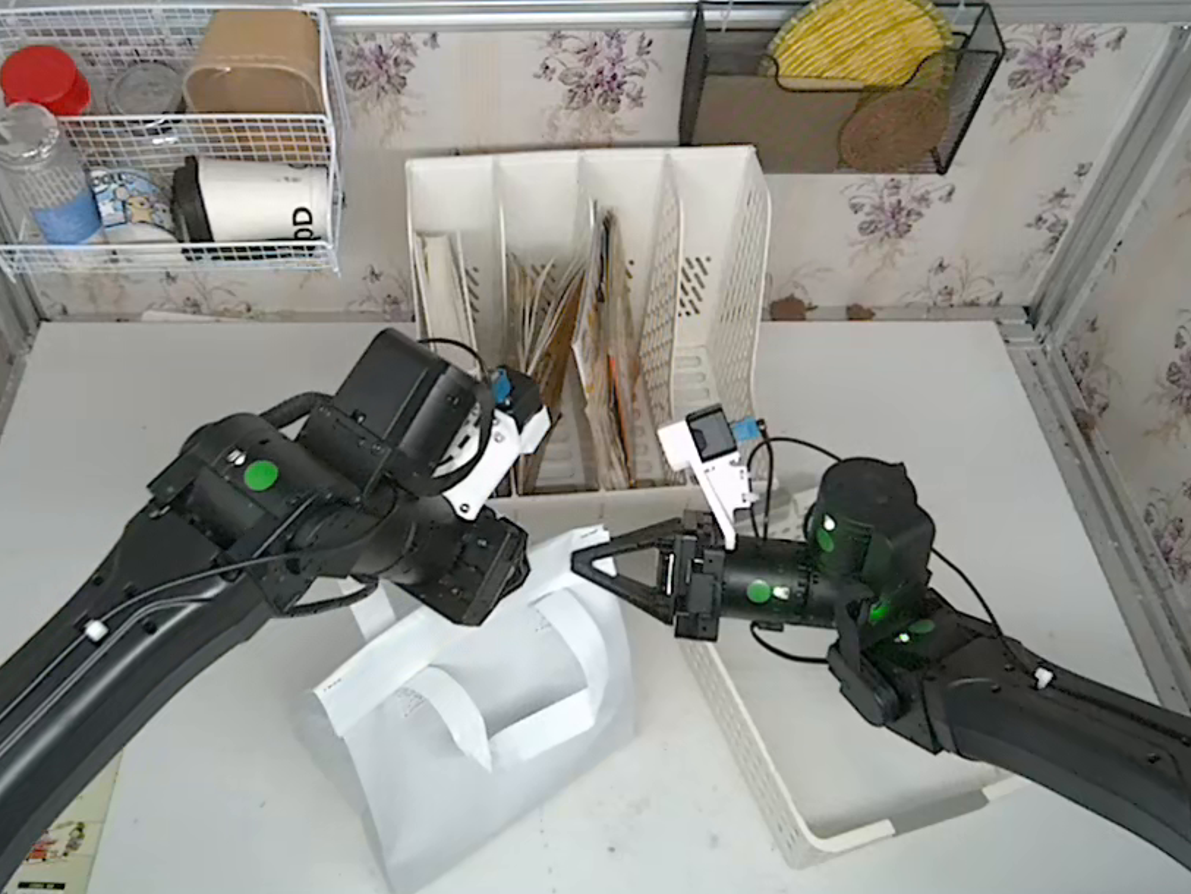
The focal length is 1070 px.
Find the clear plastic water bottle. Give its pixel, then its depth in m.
(54, 195), 0.924 m
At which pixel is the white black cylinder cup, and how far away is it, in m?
(211, 201), 0.936 m
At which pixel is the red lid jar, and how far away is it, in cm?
(49, 75), 93.3 cm
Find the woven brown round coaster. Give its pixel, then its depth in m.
(887, 132), 0.990 m
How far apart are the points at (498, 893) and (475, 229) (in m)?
0.585
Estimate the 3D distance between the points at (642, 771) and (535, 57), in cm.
66.7
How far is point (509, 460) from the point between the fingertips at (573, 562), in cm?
13.2
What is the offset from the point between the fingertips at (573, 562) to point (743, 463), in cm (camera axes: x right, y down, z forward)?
11.2, -6.9, -2.5
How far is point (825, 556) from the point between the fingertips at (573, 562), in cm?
17.0
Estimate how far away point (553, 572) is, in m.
0.735
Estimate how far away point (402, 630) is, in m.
0.687
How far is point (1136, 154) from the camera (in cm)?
107.9
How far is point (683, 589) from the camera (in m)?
0.707
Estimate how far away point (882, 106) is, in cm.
96.6
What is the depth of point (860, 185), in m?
1.150
